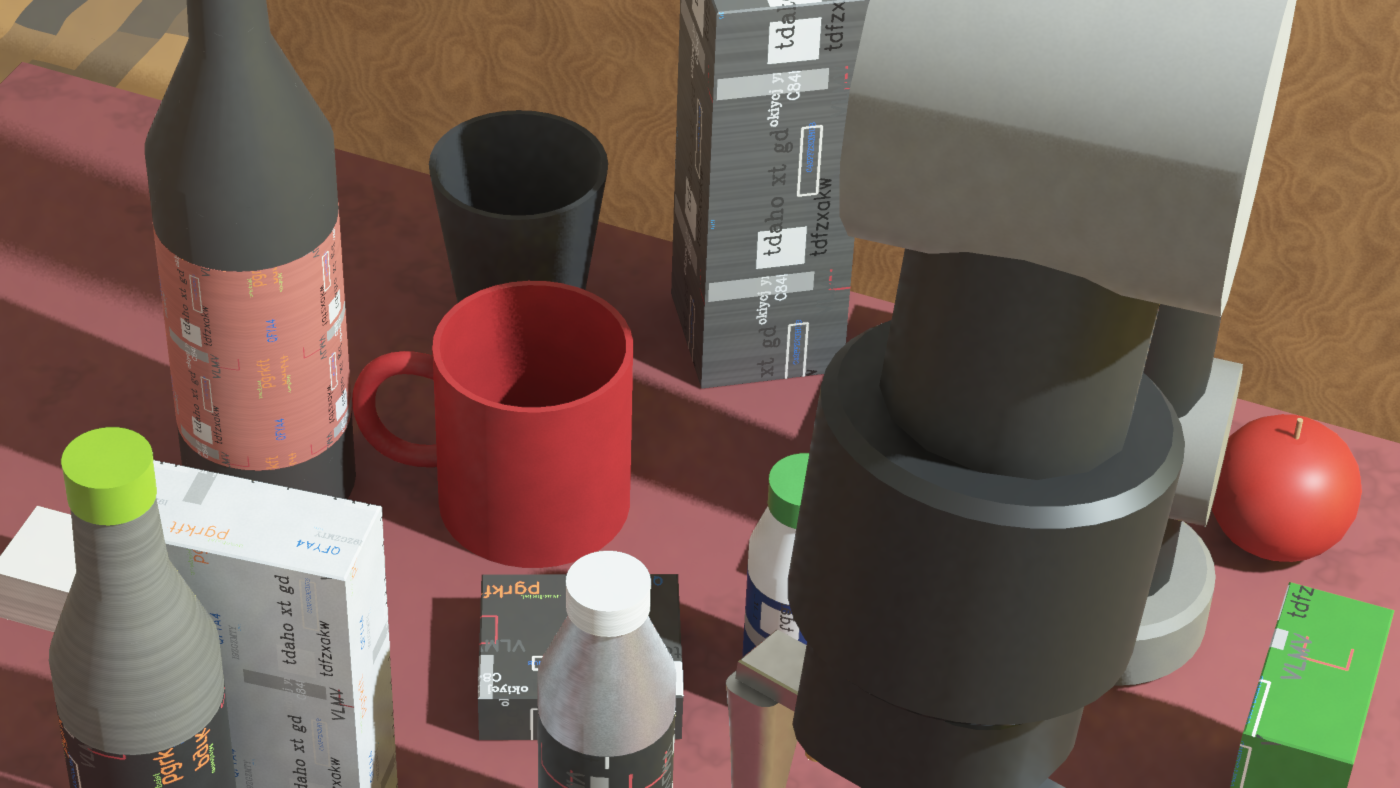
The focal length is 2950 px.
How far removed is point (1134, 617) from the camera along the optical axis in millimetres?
604

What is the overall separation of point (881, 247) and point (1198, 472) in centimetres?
61.9

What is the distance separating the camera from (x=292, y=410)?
1.245 meters

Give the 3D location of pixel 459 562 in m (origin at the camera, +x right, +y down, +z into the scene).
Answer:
(-0.104, 0.073, 1.281)

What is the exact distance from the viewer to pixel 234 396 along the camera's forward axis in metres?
1.234

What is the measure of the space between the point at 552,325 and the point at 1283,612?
1.144 feet

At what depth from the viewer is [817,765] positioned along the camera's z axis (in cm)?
120.1

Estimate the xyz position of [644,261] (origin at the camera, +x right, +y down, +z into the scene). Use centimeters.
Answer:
(-2.7, -6.4, 143.7)

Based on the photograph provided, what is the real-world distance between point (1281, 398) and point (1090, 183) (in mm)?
1219

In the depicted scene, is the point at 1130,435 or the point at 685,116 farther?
the point at 685,116

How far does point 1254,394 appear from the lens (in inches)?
67.82

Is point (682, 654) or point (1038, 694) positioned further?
point (682, 654)

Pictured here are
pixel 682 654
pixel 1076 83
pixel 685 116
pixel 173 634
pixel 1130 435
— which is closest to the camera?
pixel 1076 83

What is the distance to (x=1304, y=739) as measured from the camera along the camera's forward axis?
1.087 meters

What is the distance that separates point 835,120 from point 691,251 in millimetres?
109

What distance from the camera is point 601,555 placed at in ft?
3.474

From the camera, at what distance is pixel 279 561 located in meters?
1.054
